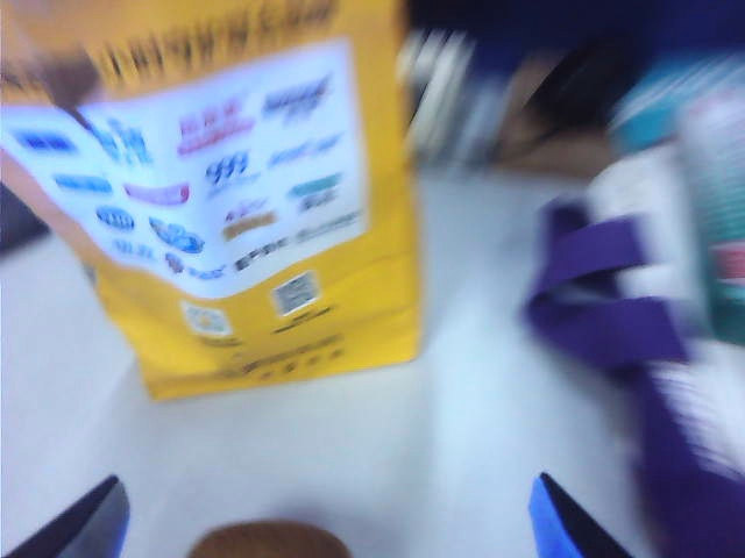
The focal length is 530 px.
* **jaw alignment to the bag seen at <234, 198>:** 4.3 centimetres left, 1.0 centimetres up
* **the kiwifruit seen at <270, 541> horizontal side vs hand:** left
* **Tool tip up/down in camera frame to the kiwifruit seen at <270, 541>:** down
